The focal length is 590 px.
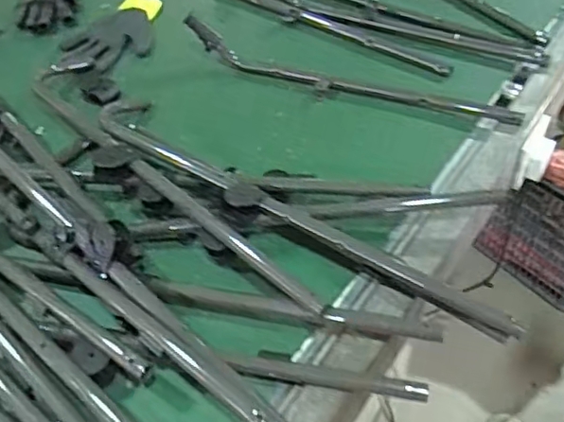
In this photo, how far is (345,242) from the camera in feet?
2.25

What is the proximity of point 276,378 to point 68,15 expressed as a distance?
31.63 inches

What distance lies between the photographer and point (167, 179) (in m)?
0.74

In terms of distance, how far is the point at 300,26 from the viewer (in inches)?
41.07

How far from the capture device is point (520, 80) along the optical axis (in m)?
0.93

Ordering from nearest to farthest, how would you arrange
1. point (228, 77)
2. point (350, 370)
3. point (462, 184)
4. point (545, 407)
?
1. point (350, 370)
2. point (462, 184)
3. point (228, 77)
4. point (545, 407)

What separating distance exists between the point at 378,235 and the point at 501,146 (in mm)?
240

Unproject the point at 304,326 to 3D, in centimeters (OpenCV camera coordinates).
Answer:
(2.5, 13.0, 66.4)

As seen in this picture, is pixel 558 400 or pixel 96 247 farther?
pixel 558 400

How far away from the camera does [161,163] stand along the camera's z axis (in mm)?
781

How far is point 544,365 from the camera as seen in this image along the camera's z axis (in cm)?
152.5

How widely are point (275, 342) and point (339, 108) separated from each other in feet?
1.34

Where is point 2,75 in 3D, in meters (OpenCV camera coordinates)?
(-0.458, -0.222, 1.010)

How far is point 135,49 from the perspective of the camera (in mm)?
1035

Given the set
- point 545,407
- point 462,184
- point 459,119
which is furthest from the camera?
point 545,407

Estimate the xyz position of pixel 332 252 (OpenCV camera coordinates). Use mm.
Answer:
(60, 48, 694)

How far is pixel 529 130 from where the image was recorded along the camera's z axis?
856mm

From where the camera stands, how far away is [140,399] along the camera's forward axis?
619 millimetres

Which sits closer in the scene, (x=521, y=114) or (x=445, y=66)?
(x=521, y=114)

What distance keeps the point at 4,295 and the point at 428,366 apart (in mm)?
1162

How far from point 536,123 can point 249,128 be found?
431 mm

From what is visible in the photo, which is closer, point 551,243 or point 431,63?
point 431,63

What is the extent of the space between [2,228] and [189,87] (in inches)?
14.32
